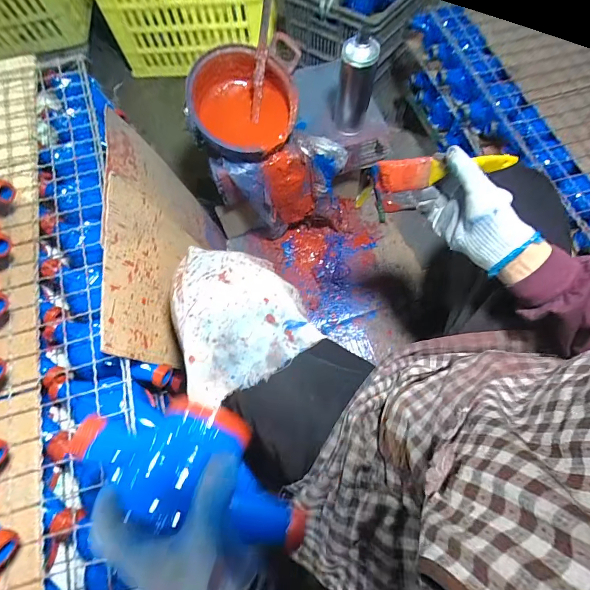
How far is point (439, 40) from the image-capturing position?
2.686 feet

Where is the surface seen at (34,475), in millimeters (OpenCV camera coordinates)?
(-302, 210, 393)

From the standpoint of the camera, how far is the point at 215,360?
408 millimetres

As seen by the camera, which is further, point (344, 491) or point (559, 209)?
point (559, 209)

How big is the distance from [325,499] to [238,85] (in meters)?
0.74

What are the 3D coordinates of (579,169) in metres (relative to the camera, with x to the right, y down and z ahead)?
(0.538, -0.237, 0.640)

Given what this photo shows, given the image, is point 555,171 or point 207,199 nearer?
point 555,171

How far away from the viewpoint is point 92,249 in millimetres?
514

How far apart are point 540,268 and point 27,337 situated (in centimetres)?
64.5

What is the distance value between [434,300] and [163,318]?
2.068 feet

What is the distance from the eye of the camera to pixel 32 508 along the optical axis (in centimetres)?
38.4

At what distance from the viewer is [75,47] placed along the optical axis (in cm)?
105.9

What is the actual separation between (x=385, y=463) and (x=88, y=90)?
0.76 meters

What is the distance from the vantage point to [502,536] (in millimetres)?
166

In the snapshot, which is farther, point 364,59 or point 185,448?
point 364,59

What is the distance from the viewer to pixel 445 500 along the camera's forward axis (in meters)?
0.22

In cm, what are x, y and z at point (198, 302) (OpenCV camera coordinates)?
(-11.6, 0.8, 40.8)

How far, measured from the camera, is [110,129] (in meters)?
0.52

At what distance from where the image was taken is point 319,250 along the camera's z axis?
2.974 ft

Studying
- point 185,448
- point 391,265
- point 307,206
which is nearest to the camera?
point 185,448

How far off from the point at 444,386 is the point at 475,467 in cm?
18.5

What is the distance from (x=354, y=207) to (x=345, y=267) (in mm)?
197

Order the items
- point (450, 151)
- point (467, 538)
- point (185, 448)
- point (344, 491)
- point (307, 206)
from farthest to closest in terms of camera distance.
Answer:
point (307, 206) → point (450, 151) → point (344, 491) → point (185, 448) → point (467, 538)
